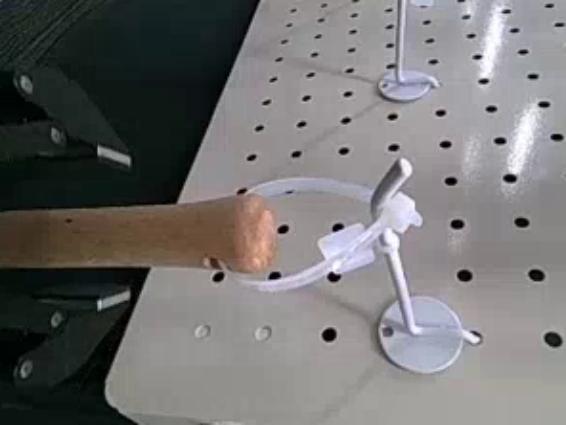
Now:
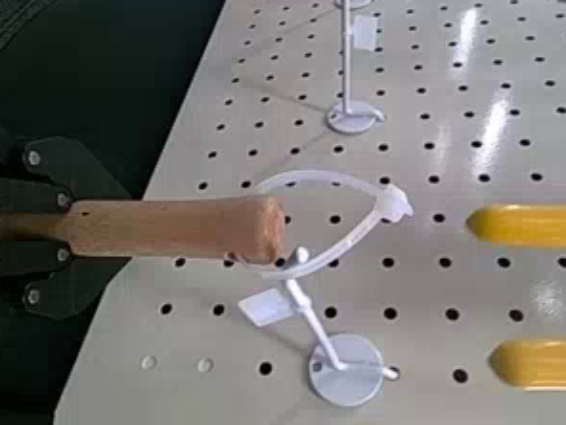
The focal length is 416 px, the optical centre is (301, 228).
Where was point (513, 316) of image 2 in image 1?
out of view
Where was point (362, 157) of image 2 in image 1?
[418, 123]
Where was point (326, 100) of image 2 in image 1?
[374, 72]
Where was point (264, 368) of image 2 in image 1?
[328, 334]
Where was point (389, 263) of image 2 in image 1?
[458, 225]
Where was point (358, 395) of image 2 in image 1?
[437, 360]
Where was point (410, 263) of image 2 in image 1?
[481, 224]
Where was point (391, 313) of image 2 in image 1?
[465, 275]
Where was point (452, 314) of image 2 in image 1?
[536, 276]
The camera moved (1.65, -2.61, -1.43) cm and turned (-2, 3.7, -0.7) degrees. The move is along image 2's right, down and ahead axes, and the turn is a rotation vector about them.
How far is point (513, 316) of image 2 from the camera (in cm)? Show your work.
Match in image 1: out of view, so can't triangulate
Depth: about 19.5 cm
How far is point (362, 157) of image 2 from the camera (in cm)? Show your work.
Match in image 1: (418, 123)
Lens distortion: small
Corrected for the turn = (418, 123) rotated by (2, -3.7, 0.7) degrees = (392, 110)
Shift in y = 110 - 157 = -47 px
Pixels from centre = 110 - 228 = -118 px
Depth = (focal length * move down - pixels from centre * move ahead) / shift = (416 * (-2.61) - (-118) * (-1.43)) / (-47) = (-1085.76 - 168.74) / (-47) = -1254.5 / (-47) = 26.7 cm
